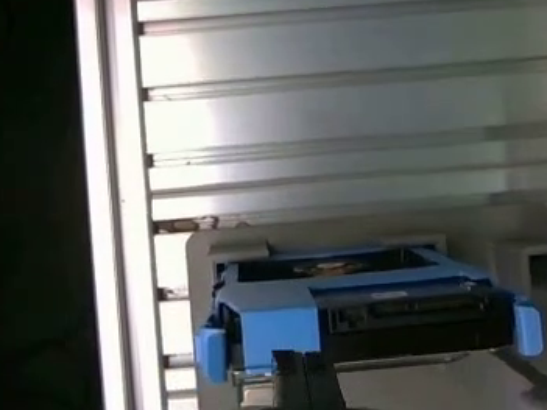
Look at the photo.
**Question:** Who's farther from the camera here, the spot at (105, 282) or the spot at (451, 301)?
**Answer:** It would be the spot at (105, 282).

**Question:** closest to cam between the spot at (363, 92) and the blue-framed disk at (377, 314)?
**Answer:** The blue-framed disk at (377, 314), it seems.

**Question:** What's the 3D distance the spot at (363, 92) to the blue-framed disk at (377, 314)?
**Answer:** They're about 18.2 centimetres apart.

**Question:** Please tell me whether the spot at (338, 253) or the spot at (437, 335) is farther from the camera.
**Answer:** The spot at (338, 253) is further away.

